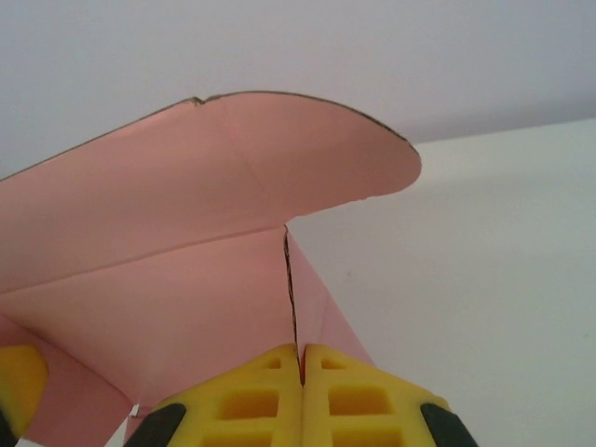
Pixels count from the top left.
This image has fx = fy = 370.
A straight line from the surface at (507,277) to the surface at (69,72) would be 498 mm long.
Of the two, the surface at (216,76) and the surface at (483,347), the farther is the surface at (216,76).
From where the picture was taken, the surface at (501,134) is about 372 mm away.
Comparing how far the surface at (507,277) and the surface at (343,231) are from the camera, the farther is the surface at (343,231).
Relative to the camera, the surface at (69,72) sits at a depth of 420 mm.
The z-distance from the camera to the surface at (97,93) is 438 mm.
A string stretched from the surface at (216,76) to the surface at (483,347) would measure 366 mm.
